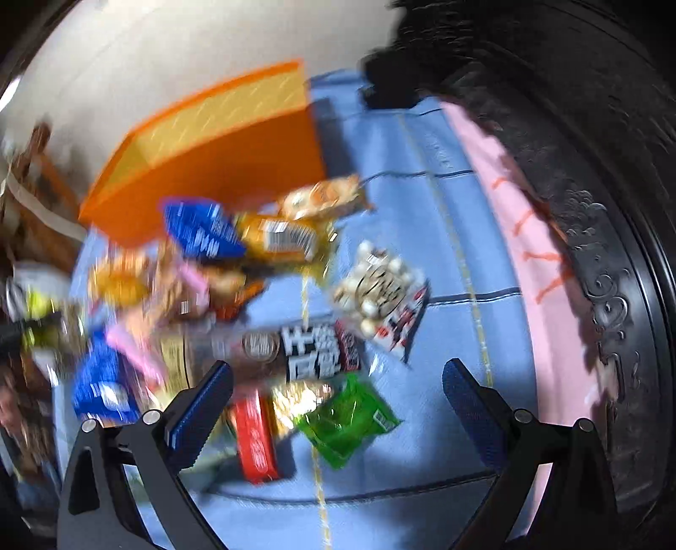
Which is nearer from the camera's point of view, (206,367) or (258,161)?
(206,367)

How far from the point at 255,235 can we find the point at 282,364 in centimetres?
11.9

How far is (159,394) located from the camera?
0.496 ft

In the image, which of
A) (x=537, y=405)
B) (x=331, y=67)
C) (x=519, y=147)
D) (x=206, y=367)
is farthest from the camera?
(x=331, y=67)

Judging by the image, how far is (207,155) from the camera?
20.6 centimetres

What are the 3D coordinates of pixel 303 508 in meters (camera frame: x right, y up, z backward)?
(-0.029, -0.183, -0.157)

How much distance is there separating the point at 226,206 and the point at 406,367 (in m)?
0.258

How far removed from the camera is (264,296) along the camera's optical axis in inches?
9.60

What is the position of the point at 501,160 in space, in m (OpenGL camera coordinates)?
(0.234, 0.183, -0.289)

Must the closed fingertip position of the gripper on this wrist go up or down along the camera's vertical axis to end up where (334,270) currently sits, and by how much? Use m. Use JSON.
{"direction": "up", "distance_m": 0.053}

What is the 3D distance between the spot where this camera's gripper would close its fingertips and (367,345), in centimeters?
8.9

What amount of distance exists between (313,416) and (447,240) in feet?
0.673

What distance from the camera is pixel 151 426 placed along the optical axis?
0.058 metres

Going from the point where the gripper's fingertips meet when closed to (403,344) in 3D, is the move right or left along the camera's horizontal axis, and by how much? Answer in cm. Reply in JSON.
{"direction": "right", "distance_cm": 4.8}

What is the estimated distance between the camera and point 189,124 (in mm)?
330

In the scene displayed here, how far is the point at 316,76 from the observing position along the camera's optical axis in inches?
14.58

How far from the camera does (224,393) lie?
0.319 ft

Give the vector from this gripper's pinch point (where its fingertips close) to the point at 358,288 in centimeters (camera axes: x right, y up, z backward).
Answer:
(1.3, 3.6, -5.9)

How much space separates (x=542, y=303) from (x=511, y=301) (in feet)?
0.136

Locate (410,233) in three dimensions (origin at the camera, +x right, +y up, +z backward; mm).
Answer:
(72, 55, -255)

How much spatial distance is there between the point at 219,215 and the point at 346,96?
364 mm

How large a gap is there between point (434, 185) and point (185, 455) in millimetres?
325

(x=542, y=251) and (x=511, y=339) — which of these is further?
(x=542, y=251)

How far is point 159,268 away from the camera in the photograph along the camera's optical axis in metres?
0.234

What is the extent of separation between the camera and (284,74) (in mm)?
296

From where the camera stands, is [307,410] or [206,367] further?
[307,410]

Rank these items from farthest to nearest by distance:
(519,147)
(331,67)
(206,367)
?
(331,67), (519,147), (206,367)
